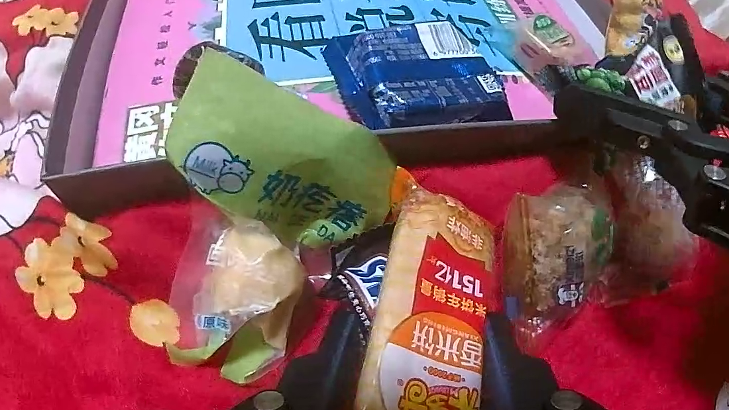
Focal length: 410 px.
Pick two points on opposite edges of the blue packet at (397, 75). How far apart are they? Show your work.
Real size ≈ 6.7 cm
Opposite edges: (335, 80), (493, 69)
Size in the image = √((493 - 335)² + (80 - 69)²) = 158 px
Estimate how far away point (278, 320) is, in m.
0.113
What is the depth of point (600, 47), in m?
0.242
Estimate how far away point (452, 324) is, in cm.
10.6
